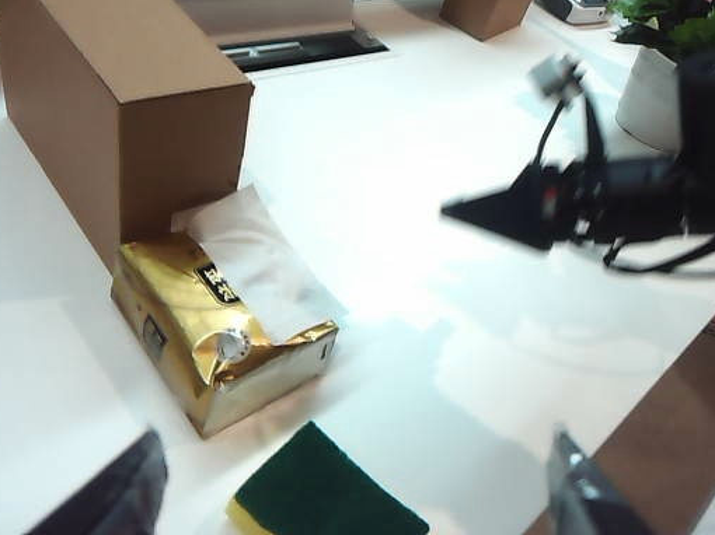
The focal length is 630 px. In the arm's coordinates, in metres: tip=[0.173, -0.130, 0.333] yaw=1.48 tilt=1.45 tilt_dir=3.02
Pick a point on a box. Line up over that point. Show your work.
Box: at (129, 108)
Going straight down, the gripper lands: below the picture
Gap right in the picture ≈ -0.139 m
Gap up in the picture ≈ 0.287 m
Picture right, in the arm's axes = (cos(yaw), sin(yaw)) = (cos(1.48), sin(1.48)) = (0.091, 0.996)
Picture up, in the arm's axes = (-sin(yaw), cos(yaw)) = (-0.996, 0.091)
Move = gap right * picture right + gap up * picture up = -0.139 * (0.091, 0.996) + 0.287 * (-0.996, 0.091) = (-0.299, -0.112) m
New position = tip + move = (0.173, -0.130) + (-0.299, -0.112) = (-0.126, -0.242) m
Distance to move = sqrt((-0.299)^2 + (-0.112)^2) = 0.319 m
Already lined up (within 0.02 m)? 0.319 >= 0.02, so no
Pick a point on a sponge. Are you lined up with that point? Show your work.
Sponge: at (307, 492)
Going straight down, the gripper lands: below the picture
Gap right in the picture ≈ 0.013 m
Gap up in the picture ≈ 0.154 m
Picture right, in the arm's axes = (cos(yaw), sin(yaw)) = (cos(1.48), sin(1.48)) = (0.091, 0.996)
Picture up, in the arm's axes = (-sin(yaw), cos(yaw)) = (-0.996, 0.091)
Move = gap right * picture right + gap up * picture up = 0.013 * (0.091, 0.996) + 0.154 * (-0.996, 0.091) = (-0.152, 0.027) m
New position = tip + move = (0.173, -0.130) + (-0.152, 0.027) = (0.021, -0.103) m
Distance to move = sqrt((-0.152)^2 + 0.027^2) = 0.154 m
Lined up (within 0.02 m)? 0.154 >= 0.02, so no
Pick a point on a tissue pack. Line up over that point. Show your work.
Tissue pack: at (206, 345)
Going straight down, the gripper lands: below the picture
Gap right in the picture ≈ -0.067 m
Gap up in the picture ≈ 0.219 m
Picture right, in the arm's axes = (cos(yaw), sin(yaw)) = (cos(1.48), sin(1.48)) = (0.091, 0.996)
Picture up, in the arm's axes = (-sin(yaw), cos(yaw)) = (-0.996, 0.091)
Move = gap right * picture right + gap up * picture up = -0.067 * (0.091, 0.996) + 0.219 * (-0.996, 0.091) = (-0.224, -0.047) m
New position = tip + move = (0.173, -0.130) + (-0.224, -0.047) = (-0.051, -0.177) m
Distance to move = sqrt((-0.224)^2 + (-0.047)^2) = 0.229 m
Already lined up (within 0.02 m)? 0.229 >= 0.02, so no
